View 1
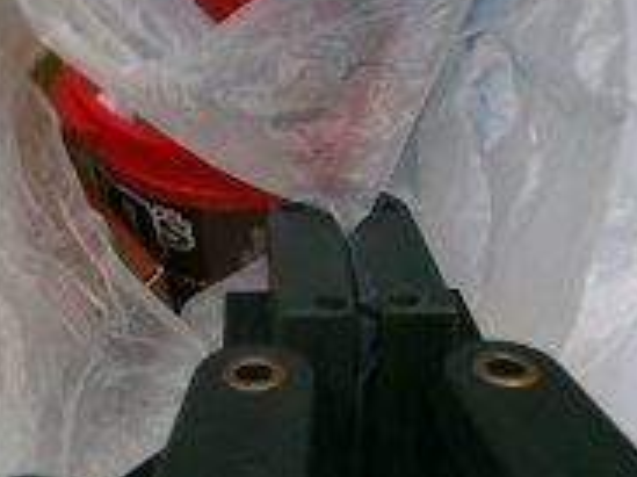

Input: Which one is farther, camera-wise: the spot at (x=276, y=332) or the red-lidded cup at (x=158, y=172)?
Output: the red-lidded cup at (x=158, y=172)
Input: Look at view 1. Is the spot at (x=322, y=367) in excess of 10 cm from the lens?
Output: no
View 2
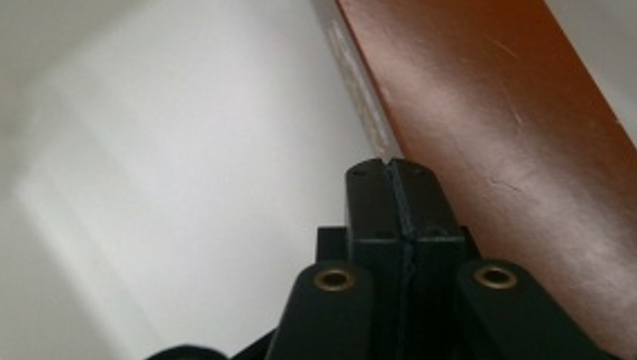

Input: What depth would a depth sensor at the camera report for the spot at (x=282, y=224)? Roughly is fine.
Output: 17 cm
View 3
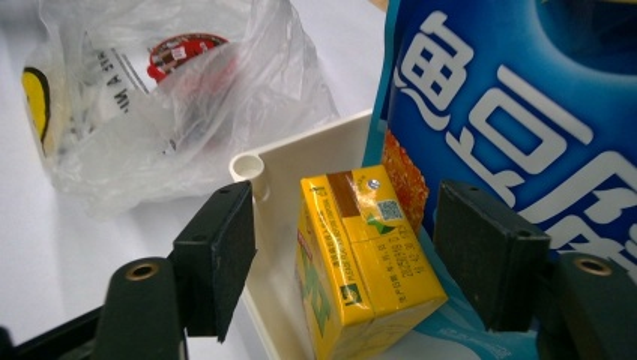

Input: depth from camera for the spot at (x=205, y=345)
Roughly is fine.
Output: 20 cm
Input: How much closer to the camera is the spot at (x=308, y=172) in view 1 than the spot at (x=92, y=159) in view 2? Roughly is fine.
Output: 7 cm
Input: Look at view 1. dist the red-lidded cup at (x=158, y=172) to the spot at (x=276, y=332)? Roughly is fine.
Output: 5 cm
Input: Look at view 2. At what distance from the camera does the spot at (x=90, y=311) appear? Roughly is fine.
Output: 16 cm
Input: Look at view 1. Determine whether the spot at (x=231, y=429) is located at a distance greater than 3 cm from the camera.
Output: yes
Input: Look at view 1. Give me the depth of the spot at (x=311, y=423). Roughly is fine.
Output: 7 cm
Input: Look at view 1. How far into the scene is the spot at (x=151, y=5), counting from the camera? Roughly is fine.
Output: 11 cm
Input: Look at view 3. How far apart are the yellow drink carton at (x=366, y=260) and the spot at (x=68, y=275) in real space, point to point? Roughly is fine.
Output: 21 cm
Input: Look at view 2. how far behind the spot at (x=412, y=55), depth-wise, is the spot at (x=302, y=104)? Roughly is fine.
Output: 6 cm
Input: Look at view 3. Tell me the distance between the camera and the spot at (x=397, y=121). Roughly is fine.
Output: 16 cm
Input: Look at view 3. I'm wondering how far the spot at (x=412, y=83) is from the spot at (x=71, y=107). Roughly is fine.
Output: 25 cm
